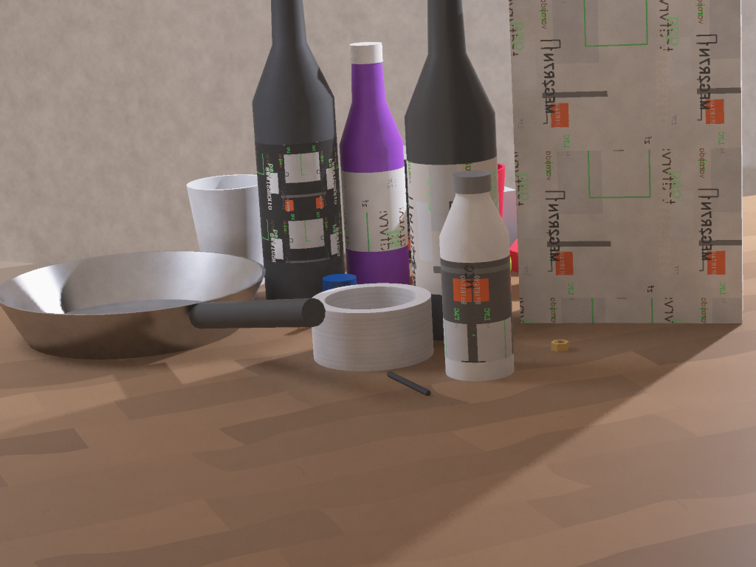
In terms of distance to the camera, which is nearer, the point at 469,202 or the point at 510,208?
the point at 469,202

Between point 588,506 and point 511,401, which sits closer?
point 588,506

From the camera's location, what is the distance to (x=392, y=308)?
1395 mm

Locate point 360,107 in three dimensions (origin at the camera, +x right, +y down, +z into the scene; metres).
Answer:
(-0.016, -0.163, 1.624)

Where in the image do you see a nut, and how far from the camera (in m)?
(559,345), 1.421 m

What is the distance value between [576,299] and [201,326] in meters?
0.320

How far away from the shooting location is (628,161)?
1.461 metres

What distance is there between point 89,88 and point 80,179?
1.034 feet

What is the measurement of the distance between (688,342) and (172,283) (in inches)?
19.87

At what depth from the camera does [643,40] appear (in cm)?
143.5

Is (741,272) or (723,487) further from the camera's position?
(741,272)

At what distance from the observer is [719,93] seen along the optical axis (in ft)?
4.699

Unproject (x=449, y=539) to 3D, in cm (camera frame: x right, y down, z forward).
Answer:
(4.3, 15.2, 104.4)

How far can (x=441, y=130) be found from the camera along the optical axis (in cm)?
143.0

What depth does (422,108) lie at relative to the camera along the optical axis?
1.438 m

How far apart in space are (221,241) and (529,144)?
1.153 feet

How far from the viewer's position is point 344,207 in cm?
165.1

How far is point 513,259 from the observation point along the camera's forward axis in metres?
1.704
